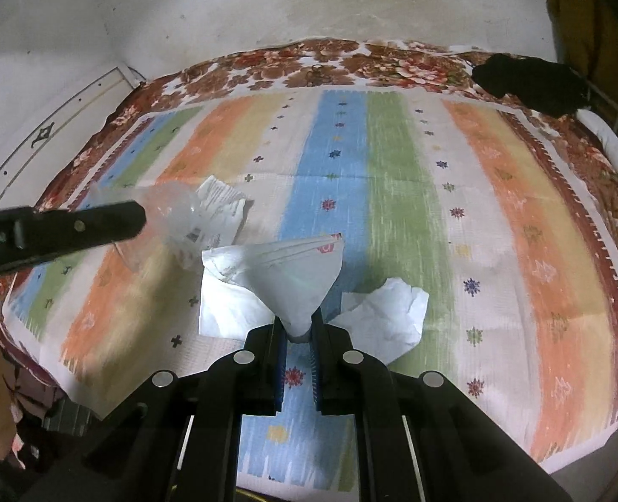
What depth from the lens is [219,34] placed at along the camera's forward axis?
2.612 ft

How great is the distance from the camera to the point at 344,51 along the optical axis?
741 mm

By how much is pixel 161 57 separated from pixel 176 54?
9.9cm

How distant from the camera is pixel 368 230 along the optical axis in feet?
1.09

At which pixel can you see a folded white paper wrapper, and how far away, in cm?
(294, 273), 9.6 cm

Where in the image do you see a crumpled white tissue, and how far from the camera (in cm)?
(388, 316), 24.7 cm

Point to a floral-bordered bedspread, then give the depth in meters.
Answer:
(341, 67), 0.713 meters

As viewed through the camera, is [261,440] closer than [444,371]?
Yes

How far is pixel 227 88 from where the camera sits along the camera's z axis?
2.474 ft

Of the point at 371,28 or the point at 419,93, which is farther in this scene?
the point at 371,28

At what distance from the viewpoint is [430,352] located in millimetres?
231

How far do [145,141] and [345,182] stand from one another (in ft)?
2.11

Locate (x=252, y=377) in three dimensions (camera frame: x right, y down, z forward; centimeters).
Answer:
(-1.5, 3.5, 6.6)

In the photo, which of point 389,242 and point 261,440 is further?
point 389,242

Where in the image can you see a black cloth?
(529, 86)

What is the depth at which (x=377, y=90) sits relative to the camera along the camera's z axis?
61.3 centimetres

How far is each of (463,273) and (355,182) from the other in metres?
0.21

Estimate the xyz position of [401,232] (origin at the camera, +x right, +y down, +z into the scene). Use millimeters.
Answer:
(120, -23, 325)

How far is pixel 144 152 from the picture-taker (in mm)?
588

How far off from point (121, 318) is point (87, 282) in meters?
0.14

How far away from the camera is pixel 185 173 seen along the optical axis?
18.77 inches
